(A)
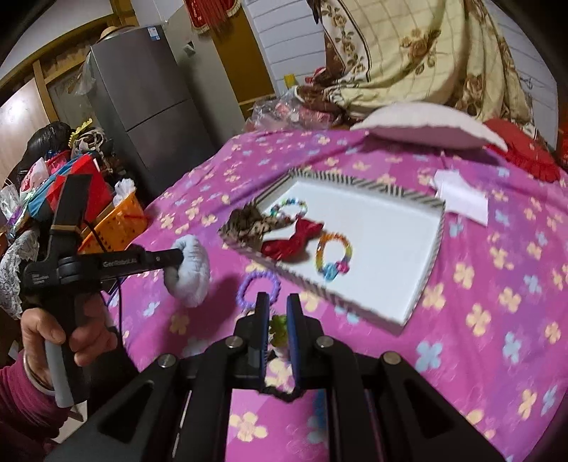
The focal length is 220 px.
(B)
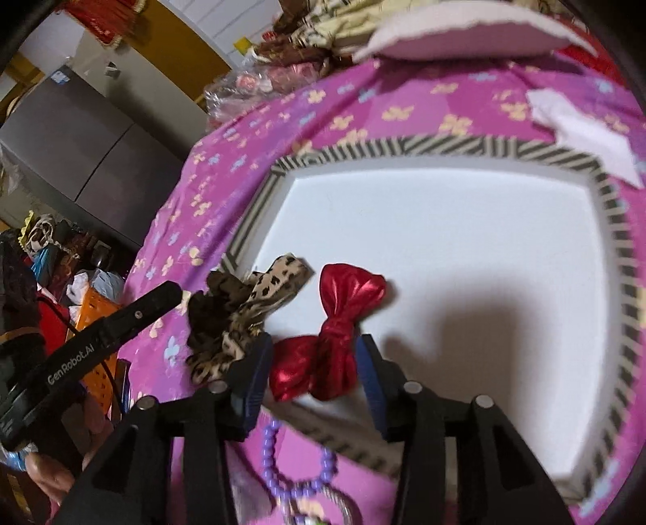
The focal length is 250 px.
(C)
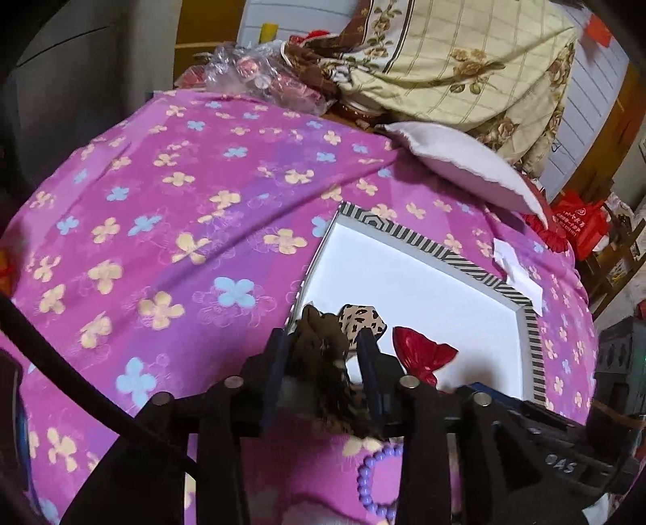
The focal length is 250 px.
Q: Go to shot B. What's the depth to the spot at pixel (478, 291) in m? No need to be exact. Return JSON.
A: {"estimate_m": 0.13}
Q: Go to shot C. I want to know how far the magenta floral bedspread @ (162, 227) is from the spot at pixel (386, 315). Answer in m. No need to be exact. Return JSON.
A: {"estimate_m": 0.26}
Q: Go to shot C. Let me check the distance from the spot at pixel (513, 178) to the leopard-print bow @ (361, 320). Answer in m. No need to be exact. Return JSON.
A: {"estimate_m": 0.49}
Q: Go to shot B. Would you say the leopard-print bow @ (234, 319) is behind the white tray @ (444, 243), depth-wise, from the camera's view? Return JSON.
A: {"estimate": true}
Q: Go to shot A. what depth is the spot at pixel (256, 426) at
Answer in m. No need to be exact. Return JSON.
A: {"estimate_m": 0.17}
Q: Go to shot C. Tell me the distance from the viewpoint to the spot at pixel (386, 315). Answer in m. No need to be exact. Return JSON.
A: {"estimate_m": 0.25}
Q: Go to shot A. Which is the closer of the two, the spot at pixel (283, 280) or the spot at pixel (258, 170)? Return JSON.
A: {"estimate": "spot at pixel (283, 280)"}
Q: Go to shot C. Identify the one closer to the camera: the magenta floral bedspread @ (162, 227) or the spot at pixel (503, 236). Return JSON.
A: {"estimate": "magenta floral bedspread @ (162, 227)"}
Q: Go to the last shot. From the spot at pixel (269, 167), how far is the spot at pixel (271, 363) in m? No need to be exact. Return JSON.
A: {"estimate_m": 0.33}
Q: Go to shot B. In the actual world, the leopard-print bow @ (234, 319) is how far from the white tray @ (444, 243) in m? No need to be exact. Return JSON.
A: {"estimate_m": 0.17}
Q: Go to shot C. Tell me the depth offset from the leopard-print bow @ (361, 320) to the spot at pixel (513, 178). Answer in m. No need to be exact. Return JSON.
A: {"estimate_m": 0.18}
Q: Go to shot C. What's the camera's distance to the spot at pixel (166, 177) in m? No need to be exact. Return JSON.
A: {"estimate_m": 0.28}
